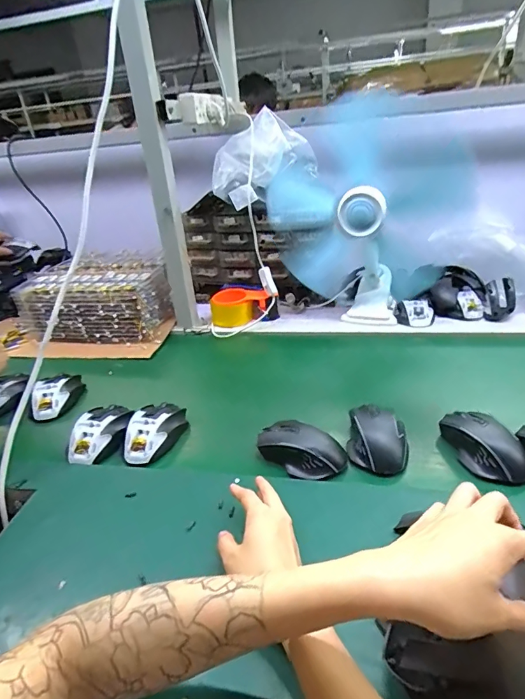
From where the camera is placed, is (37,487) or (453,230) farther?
(453,230)

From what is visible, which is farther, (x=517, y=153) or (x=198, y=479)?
(x=517, y=153)

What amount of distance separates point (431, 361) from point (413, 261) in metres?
0.331

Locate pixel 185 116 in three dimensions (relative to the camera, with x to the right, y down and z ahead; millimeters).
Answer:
(-137, -416, 763)

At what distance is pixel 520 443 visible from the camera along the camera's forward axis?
1.670ft

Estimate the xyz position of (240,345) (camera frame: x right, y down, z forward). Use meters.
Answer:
(-0.044, -0.008, 0.859)

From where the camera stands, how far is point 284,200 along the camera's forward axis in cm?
85.8

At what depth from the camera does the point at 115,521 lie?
52.5 cm

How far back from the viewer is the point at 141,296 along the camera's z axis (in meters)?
0.870

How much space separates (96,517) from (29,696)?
270 millimetres

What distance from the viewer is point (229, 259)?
963 mm

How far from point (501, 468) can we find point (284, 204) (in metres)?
0.614

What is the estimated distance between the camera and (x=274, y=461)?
546 millimetres

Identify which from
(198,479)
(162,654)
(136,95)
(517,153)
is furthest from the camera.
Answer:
(517,153)

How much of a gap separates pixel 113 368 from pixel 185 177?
0.488 meters

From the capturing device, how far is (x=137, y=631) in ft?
0.908

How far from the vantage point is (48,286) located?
90.8 centimetres

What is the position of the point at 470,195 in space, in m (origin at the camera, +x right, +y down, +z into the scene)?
(0.428, -0.318, 0.880)

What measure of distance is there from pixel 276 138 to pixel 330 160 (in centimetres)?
12.6

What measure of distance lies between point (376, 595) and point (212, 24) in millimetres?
1201

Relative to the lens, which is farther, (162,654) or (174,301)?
(174,301)

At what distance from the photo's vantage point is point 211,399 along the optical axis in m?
0.735

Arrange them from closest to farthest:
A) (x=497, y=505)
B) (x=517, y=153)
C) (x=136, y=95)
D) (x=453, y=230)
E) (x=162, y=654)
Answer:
1. (x=162, y=654)
2. (x=497, y=505)
3. (x=136, y=95)
4. (x=517, y=153)
5. (x=453, y=230)
